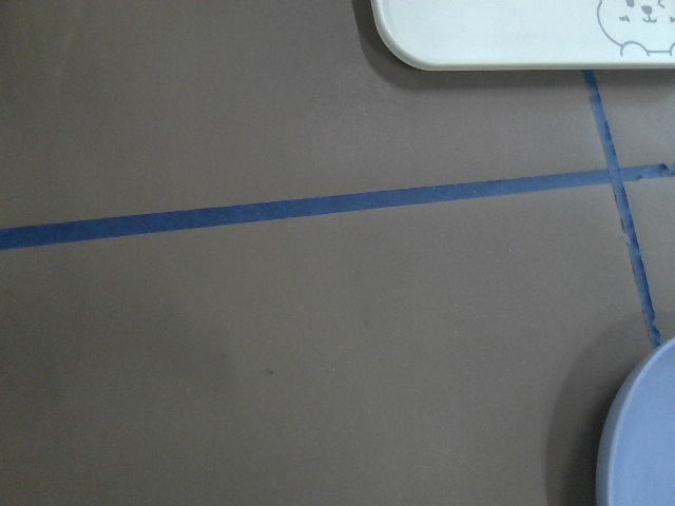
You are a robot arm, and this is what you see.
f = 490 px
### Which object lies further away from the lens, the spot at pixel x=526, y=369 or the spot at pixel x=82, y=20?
The spot at pixel x=526, y=369.

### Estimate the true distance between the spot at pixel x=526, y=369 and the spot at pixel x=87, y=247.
About 9.7 inches.

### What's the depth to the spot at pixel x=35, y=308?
About 8.7 inches.

